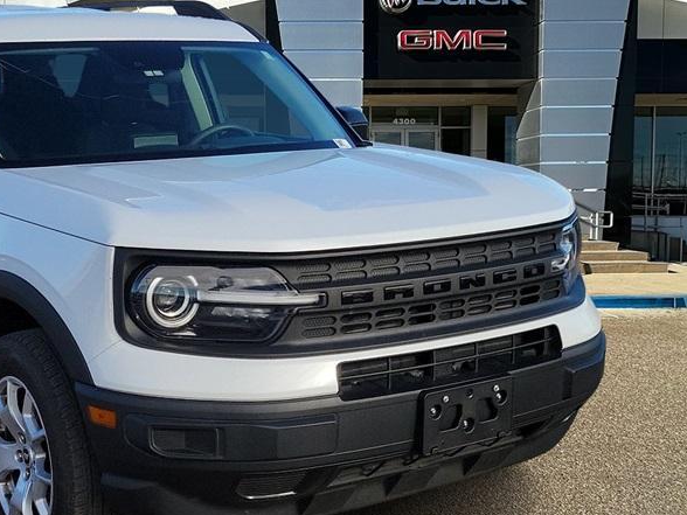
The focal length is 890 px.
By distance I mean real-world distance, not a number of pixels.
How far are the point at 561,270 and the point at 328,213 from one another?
1.00 meters

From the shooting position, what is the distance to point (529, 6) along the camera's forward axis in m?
15.9

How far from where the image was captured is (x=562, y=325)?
3.09 meters

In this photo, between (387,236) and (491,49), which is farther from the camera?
(491,49)

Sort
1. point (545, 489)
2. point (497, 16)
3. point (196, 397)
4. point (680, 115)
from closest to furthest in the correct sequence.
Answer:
point (196, 397) < point (545, 489) < point (497, 16) < point (680, 115)

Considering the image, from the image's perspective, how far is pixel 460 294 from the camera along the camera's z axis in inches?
110

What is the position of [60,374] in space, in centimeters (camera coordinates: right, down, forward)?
(-87, 36, 268)

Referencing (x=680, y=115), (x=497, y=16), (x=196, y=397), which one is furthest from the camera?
(x=680, y=115)

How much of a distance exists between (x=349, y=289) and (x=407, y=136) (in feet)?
60.5

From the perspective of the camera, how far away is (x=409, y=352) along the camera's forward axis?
2626 mm

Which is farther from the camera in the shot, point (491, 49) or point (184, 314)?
point (491, 49)

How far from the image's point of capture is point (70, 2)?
577 inches

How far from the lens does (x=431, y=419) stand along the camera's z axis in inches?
103

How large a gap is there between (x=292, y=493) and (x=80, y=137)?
1.65 meters

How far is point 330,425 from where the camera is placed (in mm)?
2438

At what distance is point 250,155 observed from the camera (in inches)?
138

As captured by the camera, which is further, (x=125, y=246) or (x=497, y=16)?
(x=497, y=16)

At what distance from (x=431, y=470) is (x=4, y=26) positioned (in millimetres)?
2477

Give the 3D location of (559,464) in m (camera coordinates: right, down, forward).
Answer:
(1.01, 0.98, 4.34)

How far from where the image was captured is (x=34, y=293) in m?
2.72

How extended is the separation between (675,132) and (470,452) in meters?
20.5

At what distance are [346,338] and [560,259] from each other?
1.00 meters

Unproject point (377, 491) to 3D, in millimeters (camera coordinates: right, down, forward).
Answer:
(101, 702, 2691)
